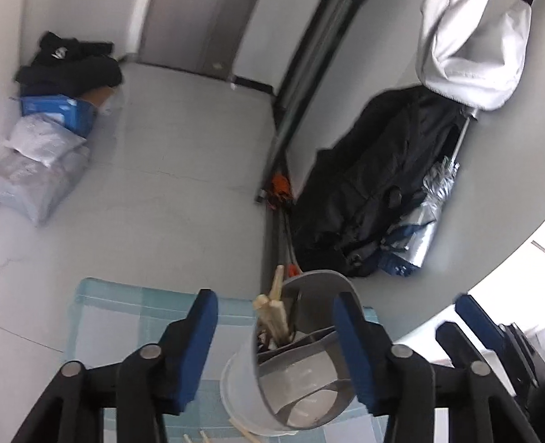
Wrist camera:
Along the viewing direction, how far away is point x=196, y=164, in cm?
Roughly 123.2 cm

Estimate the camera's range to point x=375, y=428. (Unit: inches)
Roughly 11.2 in

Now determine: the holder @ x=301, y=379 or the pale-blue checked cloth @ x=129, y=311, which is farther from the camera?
The pale-blue checked cloth

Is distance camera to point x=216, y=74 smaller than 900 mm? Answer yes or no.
No

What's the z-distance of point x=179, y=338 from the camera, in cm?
Roughly 8.1 cm

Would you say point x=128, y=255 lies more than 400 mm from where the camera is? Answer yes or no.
Yes

